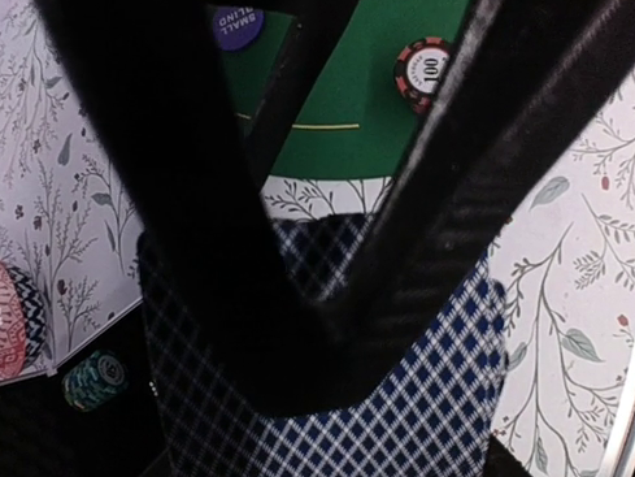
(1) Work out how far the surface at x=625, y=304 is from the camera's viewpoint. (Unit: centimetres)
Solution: about 22.9 cm
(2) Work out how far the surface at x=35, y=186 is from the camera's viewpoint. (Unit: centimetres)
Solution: about 39.5 cm
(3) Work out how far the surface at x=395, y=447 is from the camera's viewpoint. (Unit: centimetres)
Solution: about 7.1 cm
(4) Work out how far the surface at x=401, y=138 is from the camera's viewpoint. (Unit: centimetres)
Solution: about 27.4 cm
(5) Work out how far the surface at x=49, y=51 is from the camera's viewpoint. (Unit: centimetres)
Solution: about 39.4 cm
